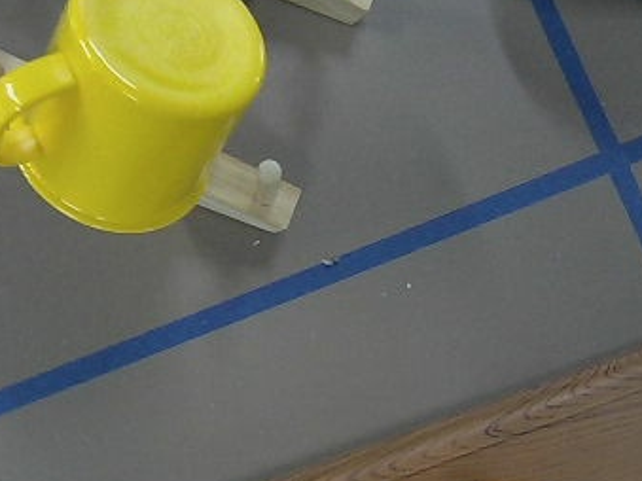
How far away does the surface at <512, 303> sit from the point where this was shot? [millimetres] 381
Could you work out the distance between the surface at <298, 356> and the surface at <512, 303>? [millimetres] 95
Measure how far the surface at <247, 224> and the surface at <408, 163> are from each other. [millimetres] 75
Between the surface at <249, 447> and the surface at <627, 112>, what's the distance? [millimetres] 222
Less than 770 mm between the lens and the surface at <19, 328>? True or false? true
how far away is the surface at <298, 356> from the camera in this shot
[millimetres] 365
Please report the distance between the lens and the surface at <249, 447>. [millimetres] 355
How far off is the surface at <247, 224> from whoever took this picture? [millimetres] 372
